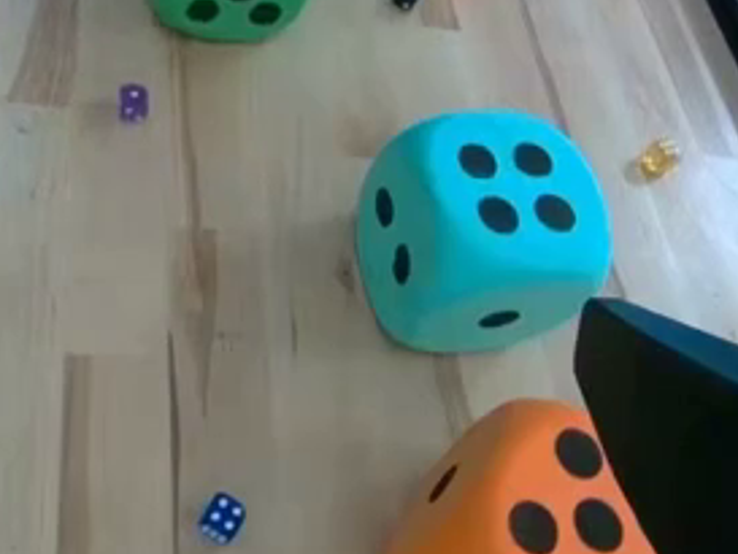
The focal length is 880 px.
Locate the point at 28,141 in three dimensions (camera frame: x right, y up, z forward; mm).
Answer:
(-158, 62, 389)

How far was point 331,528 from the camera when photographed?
1.175 feet

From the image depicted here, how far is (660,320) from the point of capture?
0.108 m

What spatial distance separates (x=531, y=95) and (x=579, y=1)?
0.096m

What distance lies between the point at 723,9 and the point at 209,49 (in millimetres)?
343

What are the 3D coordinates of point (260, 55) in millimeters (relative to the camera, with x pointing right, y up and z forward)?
(-57, 118, 461)

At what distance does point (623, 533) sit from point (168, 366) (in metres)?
0.177

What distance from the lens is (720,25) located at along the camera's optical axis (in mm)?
599

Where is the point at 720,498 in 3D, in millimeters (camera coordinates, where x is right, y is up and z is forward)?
(33, -21, 94)

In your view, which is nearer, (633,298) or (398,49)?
(633,298)

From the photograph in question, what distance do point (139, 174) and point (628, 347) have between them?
33.0 cm

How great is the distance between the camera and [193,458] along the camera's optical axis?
1.151 feet

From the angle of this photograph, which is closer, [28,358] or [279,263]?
[28,358]

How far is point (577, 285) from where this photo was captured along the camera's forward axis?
14.45 inches

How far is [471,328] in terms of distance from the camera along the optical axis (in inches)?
15.23

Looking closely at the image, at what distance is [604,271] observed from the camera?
1.214ft

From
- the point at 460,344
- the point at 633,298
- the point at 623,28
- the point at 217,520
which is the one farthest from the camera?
the point at 623,28

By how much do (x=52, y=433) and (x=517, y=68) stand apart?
0.331m

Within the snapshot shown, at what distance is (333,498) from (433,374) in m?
0.075

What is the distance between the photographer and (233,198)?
0.413 metres

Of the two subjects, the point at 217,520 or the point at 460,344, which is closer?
the point at 217,520

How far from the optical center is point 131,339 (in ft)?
1.193

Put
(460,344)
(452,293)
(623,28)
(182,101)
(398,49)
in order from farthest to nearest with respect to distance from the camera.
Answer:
1. (623,28)
2. (398,49)
3. (182,101)
4. (460,344)
5. (452,293)
